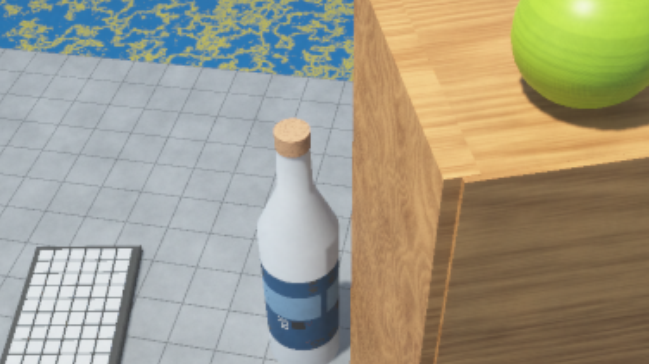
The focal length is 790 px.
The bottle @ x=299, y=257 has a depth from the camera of 0.700 metres.
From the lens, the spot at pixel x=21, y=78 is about 1.220 metres away.
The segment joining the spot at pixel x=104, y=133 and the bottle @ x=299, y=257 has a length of 0.529 metres.
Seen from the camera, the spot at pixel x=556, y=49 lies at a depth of 0.353 metres.
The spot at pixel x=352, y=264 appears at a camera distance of 0.679 metres.
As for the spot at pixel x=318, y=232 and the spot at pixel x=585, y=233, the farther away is the spot at pixel x=318, y=232.
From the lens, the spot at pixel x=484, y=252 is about 0.391 metres away.
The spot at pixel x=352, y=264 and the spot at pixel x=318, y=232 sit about 0.044 metres from each other.
